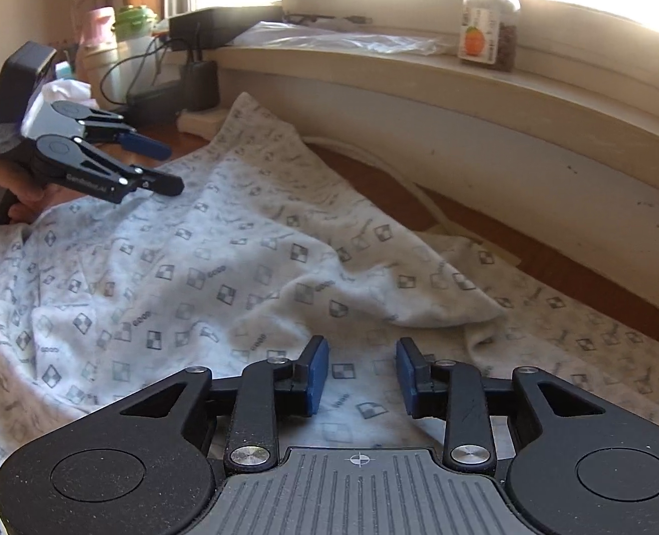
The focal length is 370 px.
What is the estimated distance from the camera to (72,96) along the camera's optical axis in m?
0.390

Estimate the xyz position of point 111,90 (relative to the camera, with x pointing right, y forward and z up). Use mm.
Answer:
(-409, 542, 318)

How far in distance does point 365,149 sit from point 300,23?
224 millimetres

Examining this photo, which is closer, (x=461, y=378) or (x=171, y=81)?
(x=461, y=378)

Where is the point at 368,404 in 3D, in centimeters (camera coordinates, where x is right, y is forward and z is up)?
(1.3, 12.4, -4.8)

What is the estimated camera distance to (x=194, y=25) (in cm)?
38.2

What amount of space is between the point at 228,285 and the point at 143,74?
1.890 ft

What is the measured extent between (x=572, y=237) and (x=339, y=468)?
0.237m

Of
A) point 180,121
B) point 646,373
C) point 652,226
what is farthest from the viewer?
point 180,121

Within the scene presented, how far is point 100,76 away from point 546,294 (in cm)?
77.4

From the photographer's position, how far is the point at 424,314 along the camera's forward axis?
14.2 centimetres

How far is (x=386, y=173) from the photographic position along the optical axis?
310 mm

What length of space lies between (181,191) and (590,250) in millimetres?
303

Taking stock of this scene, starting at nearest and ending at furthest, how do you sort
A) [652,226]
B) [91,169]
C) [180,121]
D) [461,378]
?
[461,378], [652,226], [91,169], [180,121]

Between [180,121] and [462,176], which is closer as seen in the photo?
[462,176]

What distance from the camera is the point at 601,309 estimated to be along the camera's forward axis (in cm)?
17.8

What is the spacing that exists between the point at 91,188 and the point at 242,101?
0.186m

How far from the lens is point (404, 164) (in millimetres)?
304

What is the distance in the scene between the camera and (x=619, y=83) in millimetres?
220

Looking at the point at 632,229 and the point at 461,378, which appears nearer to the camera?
the point at 461,378

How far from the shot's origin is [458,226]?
9.75 inches

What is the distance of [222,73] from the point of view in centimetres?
41.4

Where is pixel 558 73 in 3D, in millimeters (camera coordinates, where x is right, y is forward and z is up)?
(195, 244, 168)
